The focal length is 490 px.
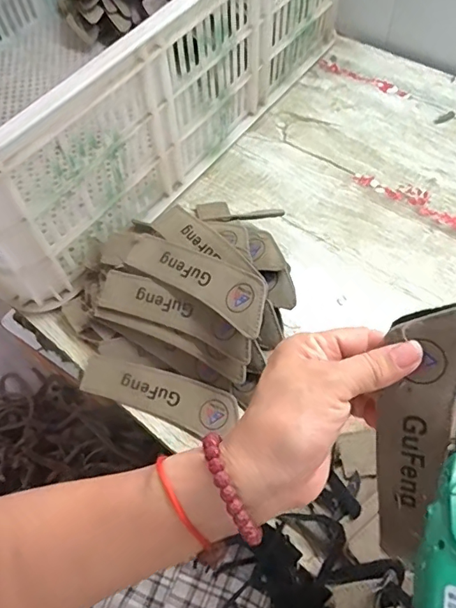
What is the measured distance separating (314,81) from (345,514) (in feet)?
1.864

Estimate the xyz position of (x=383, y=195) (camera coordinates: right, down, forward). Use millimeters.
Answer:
(177, -122, 560)

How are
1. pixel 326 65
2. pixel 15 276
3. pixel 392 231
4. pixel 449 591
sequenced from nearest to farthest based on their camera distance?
pixel 449 591
pixel 15 276
pixel 392 231
pixel 326 65

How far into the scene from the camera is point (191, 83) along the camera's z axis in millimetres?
500

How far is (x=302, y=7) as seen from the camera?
24.05 inches

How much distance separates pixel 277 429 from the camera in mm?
232

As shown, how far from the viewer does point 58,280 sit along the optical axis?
0.480m

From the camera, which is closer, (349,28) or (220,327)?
(220,327)

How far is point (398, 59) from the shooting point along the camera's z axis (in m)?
0.713

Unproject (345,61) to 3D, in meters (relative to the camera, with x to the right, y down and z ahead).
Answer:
(0.167, -0.346, 0.709)

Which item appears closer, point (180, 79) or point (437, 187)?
point (180, 79)

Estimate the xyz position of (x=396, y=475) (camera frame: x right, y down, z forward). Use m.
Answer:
(0.099, 0.101, 0.284)

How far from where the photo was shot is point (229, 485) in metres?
0.231

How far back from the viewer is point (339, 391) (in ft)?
0.791

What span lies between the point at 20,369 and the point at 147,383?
76.6cm

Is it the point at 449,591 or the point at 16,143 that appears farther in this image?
the point at 16,143

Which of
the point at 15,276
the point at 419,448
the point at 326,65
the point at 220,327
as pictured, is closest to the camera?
the point at 419,448

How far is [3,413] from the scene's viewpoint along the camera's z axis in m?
0.961

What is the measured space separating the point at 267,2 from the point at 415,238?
303mm

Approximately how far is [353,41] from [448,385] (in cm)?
64.1

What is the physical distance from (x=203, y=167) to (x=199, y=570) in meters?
0.434

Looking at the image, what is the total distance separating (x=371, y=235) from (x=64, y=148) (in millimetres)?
322

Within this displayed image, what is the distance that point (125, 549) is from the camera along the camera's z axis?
25.1cm
